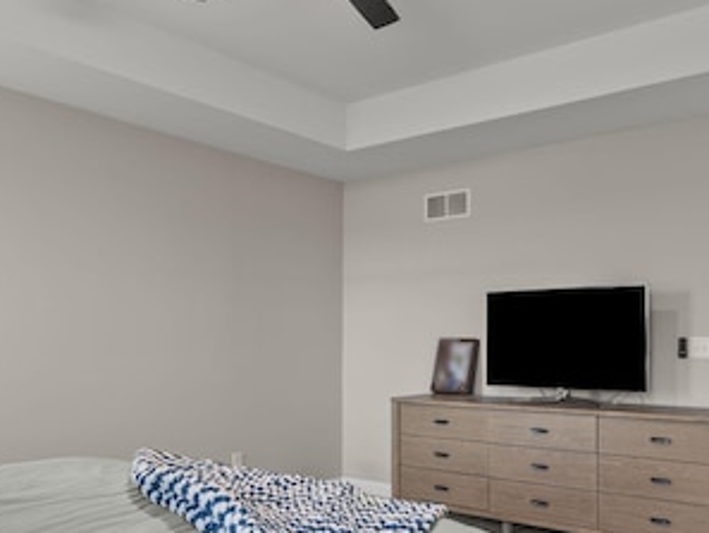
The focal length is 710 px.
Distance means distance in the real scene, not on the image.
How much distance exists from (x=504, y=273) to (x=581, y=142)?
932 millimetres

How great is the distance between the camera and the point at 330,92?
14.6 ft

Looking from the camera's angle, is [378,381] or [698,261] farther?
[378,381]

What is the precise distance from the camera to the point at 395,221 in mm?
5201

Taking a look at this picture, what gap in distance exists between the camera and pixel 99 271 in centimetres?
407

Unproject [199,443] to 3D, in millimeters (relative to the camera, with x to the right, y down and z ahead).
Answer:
(-930, 1098, 4395)

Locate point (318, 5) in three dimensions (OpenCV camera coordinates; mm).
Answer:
(-138, -1165, 3434)

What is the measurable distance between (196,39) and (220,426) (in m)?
2.24

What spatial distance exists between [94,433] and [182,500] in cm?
244

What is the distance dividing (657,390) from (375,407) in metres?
2.08

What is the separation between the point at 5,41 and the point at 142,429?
2.06 m

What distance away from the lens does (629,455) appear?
335cm

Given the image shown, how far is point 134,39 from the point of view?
3667 millimetres

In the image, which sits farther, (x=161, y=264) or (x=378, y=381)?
(x=378, y=381)

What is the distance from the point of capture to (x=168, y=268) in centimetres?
437

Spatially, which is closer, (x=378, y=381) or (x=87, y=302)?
(x=87, y=302)

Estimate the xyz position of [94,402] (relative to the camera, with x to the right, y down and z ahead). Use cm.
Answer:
(-138, 75, 397)

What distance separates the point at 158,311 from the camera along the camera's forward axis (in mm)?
4307

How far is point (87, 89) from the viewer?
3.77 meters

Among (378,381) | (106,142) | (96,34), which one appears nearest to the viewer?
(96,34)

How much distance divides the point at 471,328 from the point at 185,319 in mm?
1814

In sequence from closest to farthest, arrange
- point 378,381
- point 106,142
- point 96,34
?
point 96,34 → point 106,142 → point 378,381

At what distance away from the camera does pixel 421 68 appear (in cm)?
408
